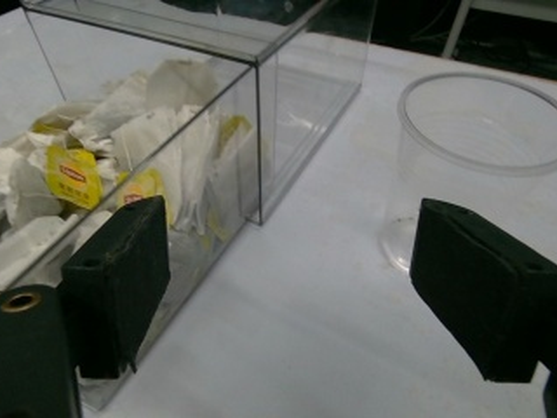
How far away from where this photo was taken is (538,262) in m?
0.071

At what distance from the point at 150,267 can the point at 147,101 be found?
0.138 m

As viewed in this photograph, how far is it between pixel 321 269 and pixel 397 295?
0.144 ft

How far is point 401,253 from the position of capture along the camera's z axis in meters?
0.216

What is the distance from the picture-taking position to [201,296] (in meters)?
0.209

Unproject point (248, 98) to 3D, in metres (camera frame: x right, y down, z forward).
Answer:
(-0.014, -0.050, 0.171)

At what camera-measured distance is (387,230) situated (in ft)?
0.718

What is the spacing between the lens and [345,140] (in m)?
0.301

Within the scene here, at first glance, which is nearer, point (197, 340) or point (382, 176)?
point (197, 340)

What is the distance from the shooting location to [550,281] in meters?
0.068

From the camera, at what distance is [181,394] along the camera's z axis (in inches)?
6.92

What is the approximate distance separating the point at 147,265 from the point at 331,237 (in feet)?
0.549

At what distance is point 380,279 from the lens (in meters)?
0.218

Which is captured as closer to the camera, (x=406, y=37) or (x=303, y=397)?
(x=303, y=397)

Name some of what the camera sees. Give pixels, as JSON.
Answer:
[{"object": "empty clear cup", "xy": [483, 161]}]

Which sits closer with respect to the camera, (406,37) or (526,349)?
(526,349)

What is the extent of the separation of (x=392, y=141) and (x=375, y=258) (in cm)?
11.3

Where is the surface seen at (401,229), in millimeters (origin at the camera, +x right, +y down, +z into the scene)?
(64, 10, 201)
